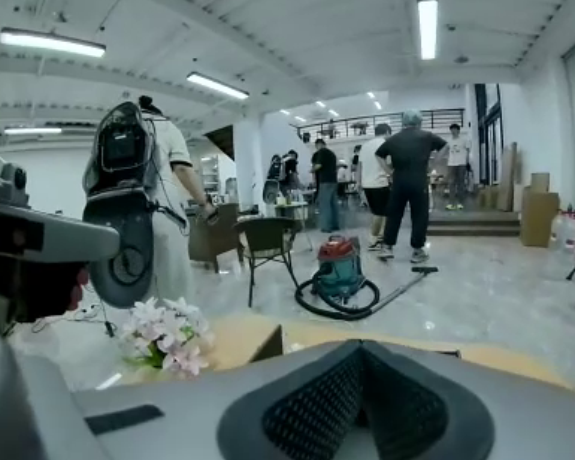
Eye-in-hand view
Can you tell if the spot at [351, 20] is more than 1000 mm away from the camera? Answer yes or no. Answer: Yes
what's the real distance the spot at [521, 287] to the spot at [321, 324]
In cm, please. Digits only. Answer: 161.0
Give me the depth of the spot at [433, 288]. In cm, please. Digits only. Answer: 150.3
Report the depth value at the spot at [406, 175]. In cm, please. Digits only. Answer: 199.4
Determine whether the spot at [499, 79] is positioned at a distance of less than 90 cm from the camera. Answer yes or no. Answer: No
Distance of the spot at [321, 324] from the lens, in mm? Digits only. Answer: 1391
